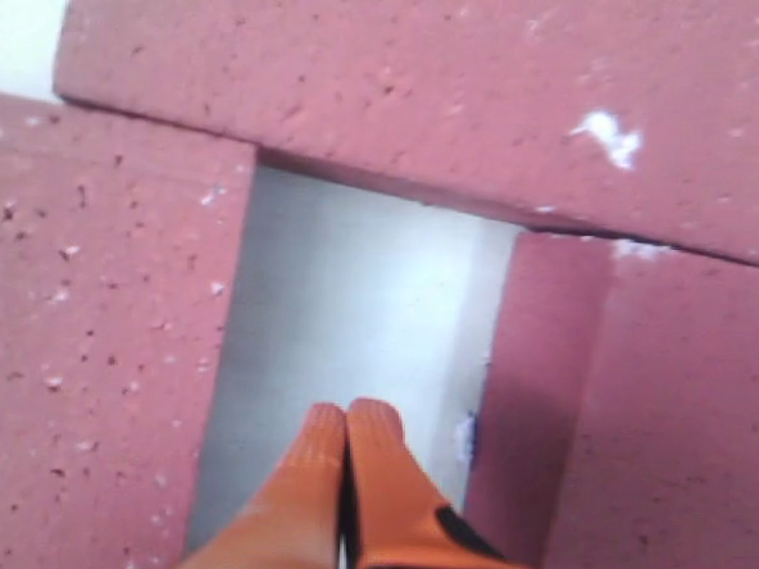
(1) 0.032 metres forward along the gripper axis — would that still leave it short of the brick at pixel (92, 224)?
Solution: no
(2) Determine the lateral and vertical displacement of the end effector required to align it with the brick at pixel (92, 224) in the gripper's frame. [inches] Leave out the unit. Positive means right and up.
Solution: (-1.9, 1.6)
